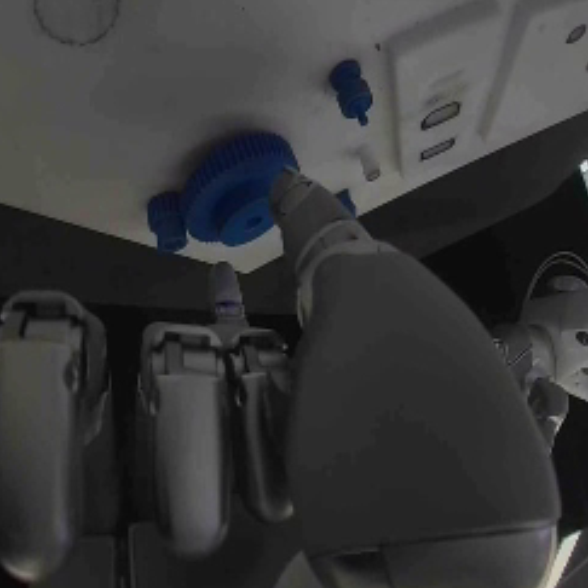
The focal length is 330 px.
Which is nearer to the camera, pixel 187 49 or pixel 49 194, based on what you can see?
pixel 187 49

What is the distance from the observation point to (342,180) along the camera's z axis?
0.209 meters

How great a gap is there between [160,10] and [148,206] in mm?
91

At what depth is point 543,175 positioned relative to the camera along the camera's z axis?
36.6 centimetres

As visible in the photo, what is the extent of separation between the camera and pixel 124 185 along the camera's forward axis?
0.133 metres

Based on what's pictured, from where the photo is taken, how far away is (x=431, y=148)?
188 mm

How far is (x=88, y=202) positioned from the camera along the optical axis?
13.2cm

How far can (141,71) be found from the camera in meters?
0.088

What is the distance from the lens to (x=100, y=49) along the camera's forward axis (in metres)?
0.075

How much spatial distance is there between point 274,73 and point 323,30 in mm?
23

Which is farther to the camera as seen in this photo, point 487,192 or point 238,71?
point 487,192

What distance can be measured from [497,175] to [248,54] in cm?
32.0

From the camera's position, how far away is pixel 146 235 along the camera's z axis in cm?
18.0

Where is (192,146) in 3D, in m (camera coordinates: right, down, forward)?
(-0.044, -0.051, 0.131)

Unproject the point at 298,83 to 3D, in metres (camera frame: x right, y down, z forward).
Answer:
(0.002, -0.068, 0.120)

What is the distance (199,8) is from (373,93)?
0.290 ft

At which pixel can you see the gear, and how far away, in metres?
[226,187], 0.143 metres

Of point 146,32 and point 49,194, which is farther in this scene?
point 49,194
